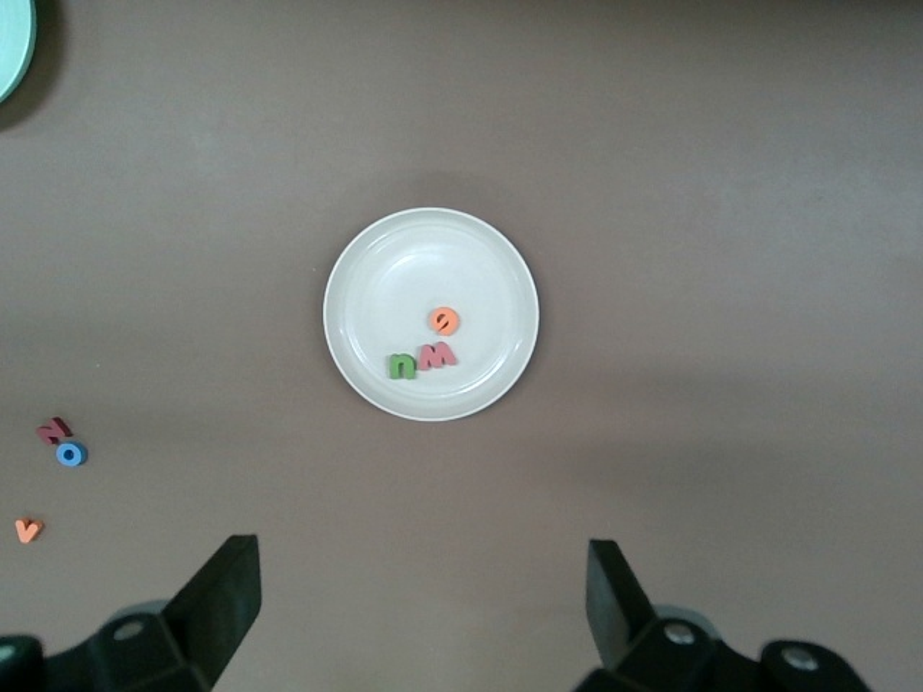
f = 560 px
Do the fingers need to come up or go down in the wrist cam's view to aim at the beige plate near (374, 274)? Use a full sentence.
Answer: Per the wrist feed, pointing the jaws at the beige plate near (374, 274) needs a move up.
Would you say the beige plate near (374, 274) is left or right of the gripper? Use a full sentence.
Answer: Relative to my fingers, the beige plate near (374, 274) is on my left.
Could you estimate how far the beige plate near (374, 274) is from the camera? Use a full sentence.
Answer: Looking through the camera, the beige plate near (374, 274) is about 52.3 centimetres away.
